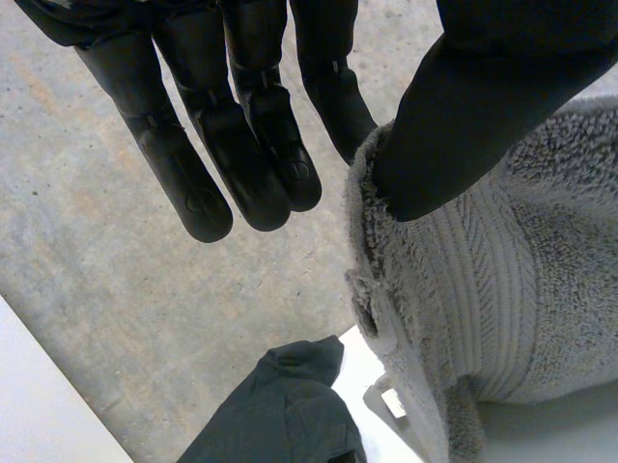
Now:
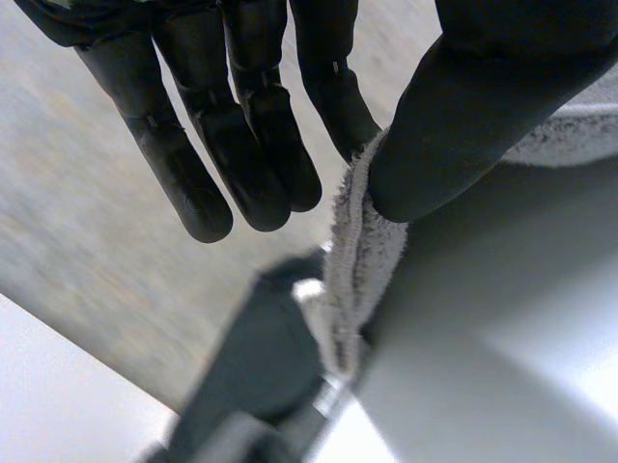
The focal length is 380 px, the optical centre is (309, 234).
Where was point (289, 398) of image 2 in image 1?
out of view
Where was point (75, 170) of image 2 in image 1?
[120, 215]
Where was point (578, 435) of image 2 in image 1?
out of view
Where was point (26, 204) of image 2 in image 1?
[67, 238]
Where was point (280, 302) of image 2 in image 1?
[283, 387]
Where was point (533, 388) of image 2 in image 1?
out of view
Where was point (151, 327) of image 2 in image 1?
[149, 382]
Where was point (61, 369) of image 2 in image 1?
[49, 409]
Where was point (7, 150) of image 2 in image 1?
[66, 187]
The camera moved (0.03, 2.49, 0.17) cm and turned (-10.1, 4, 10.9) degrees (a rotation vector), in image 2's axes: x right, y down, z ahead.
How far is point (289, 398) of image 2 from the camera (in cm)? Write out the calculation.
Same point in image 1: out of view, so can't triangulate
Estimated depth: about 33.5 cm
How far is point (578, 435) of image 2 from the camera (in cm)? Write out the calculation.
Same point in image 1: out of view, so can't triangulate
Estimated depth: about 16.9 cm
